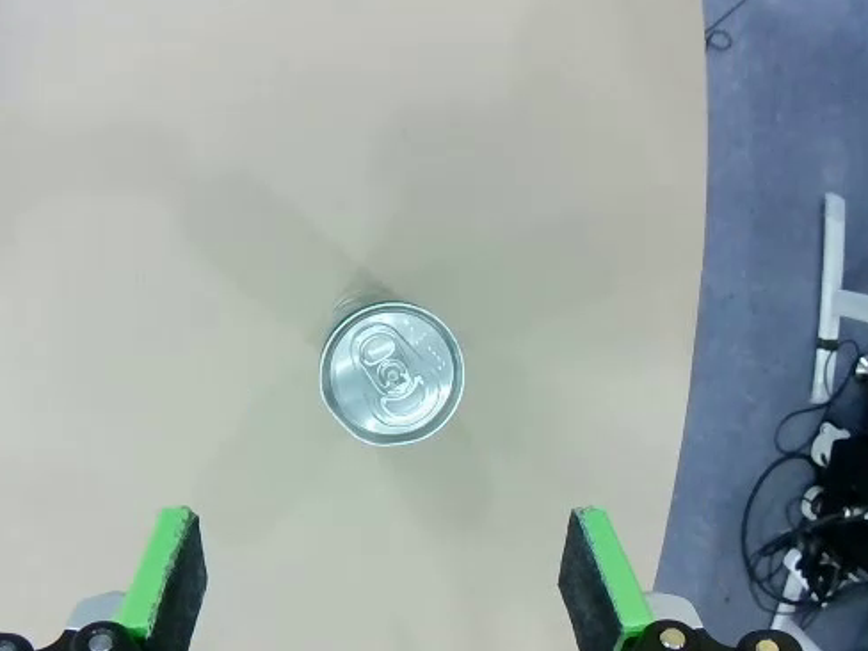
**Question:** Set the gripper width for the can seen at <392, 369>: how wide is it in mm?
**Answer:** 52 mm

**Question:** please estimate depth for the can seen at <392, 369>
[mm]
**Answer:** 233 mm

